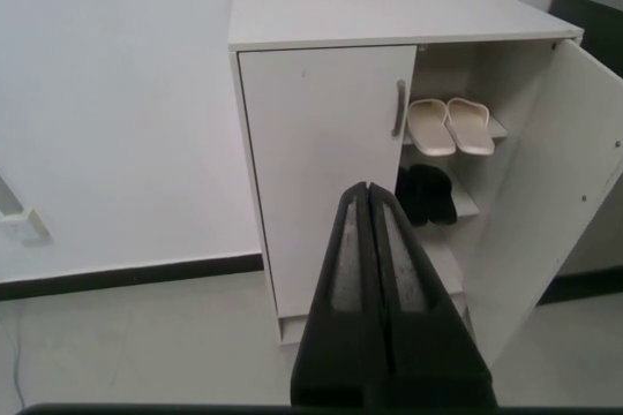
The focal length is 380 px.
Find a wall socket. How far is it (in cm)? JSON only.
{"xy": [23, 228], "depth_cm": 92.7}
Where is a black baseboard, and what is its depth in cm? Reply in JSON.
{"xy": [13, 289], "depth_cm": 108.1}
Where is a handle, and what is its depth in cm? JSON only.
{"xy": [400, 82], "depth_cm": 56.0}
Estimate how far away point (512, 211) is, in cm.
77.7
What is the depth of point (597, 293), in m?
1.19
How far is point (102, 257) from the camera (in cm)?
106.8
